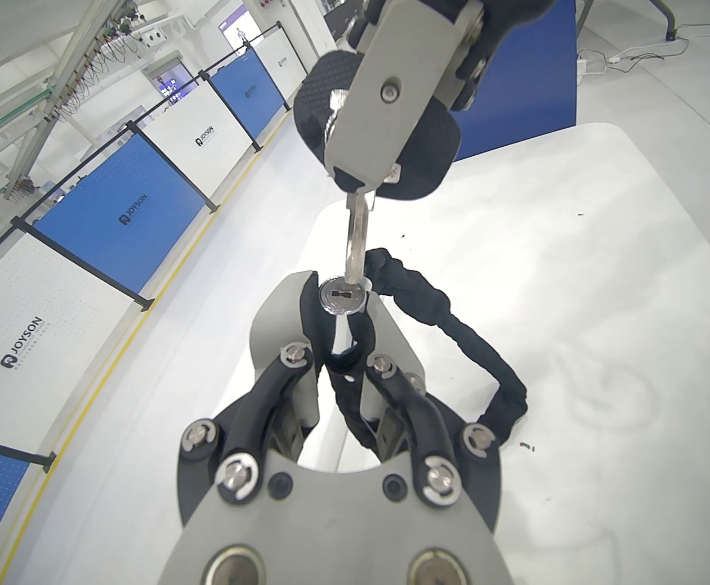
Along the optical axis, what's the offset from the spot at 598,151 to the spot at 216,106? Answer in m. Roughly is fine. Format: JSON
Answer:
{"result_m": 2.9}
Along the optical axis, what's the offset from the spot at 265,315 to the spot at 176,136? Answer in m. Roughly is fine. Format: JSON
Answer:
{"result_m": 2.8}
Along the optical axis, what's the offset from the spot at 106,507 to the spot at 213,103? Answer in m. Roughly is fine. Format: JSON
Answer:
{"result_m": 2.1}
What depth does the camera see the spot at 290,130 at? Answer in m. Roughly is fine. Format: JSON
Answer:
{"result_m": 3.9}
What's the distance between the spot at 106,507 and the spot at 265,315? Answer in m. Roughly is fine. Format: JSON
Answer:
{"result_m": 2.0}
